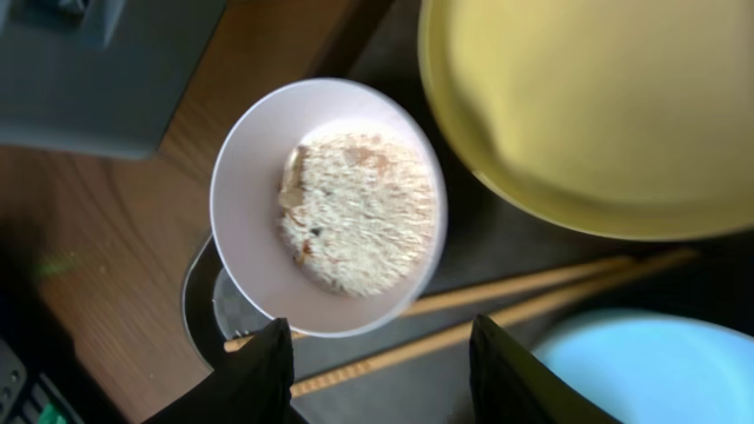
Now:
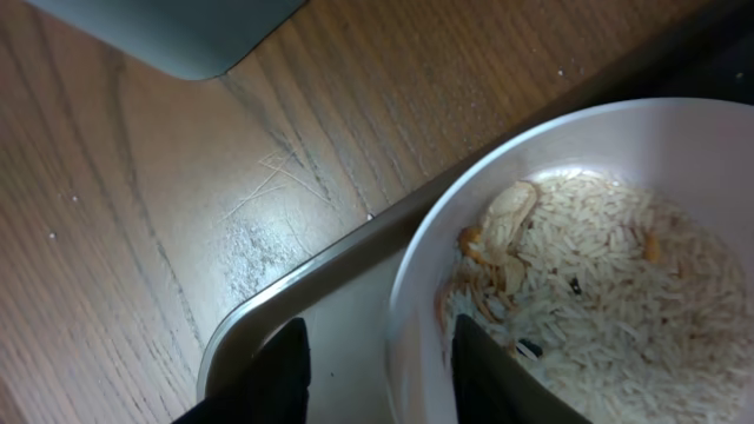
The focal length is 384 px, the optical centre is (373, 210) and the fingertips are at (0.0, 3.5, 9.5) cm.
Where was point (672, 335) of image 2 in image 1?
[377, 199]
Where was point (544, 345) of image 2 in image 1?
[320, 228]
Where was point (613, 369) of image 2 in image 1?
[353, 227]
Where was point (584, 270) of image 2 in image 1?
[329, 181]
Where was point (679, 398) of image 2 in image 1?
[394, 232]
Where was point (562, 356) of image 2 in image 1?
[329, 231]
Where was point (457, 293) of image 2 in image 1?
[282, 218]
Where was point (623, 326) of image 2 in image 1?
[352, 203]
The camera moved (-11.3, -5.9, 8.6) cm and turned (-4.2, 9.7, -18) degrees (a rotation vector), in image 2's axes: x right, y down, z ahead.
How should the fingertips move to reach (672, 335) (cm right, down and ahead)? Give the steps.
Same point in image 1: (377, 199)
Lens distortion: small
With the camera's turn undone = (377, 199) rotated by (4.2, -9.7, 18) degrees = (320, 162)
Parallax in x = 320 - 672 = -352 px
Pixels from centre = 320 - 373 = -53 px
Depth = (focal length * move right - pixels from centre * move ahead) / parallax = (384 * (-11.3) - (-53) * 8.6) / (-352) = (-4339.2 - (-455.8)) / (-352) = -3883.4 / (-352) = 11.0 cm
Right of the camera = (x - centre x) * depth / focal length = (672 - 373) * 11.0 / 384 = 8.6 cm
Down from the camera = (y - centre y) * depth / focal length = (335 - 210) * 11.0 / 384 = 3.6 cm
From the fingertips = (right, down, depth) - fingertips = (8.6, 3.6, 11.0) - (0.0, 3.5, 9.5) = (8.6, 0.1, 1.5) cm
Would the fingertips close on that exact spot? no
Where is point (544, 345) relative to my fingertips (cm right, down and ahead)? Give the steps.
Same point in image 1: (320, 228)
Lens distortion: small
With the camera's turn undone = (320, 228) rotated by (4.2, -9.7, 18) degrees = (254, 172)
Parallax in x = 254 - 544 = -290 px
Pixels from centre = 254 - 373 = -119 px
Depth = (focal length * move right - pixels from centre * move ahead) / parallax = (384 * (-11.3) - (-119) * 8.6) / (-290) = (-4339.2 - (-1023.4)) / (-290) = -3315.8 / (-290) = 11.4 cm
Right of the camera = (x - centre x) * depth / focal length = (544 - 373) * 11.4 / 384 = 5.1 cm
Down from the camera = (y - centre y) * depth / focal length = (345 - 210) * 11.4 / 384 = 4.0 cm
From the fingertips = (right, down, depth) - fingertips = (5.1, 4.0, 11.4) - (0.0, 3.5, 9.5) = (5.1, 0.5, 1.9) cm
Would the fingertips close on that exact spot? no
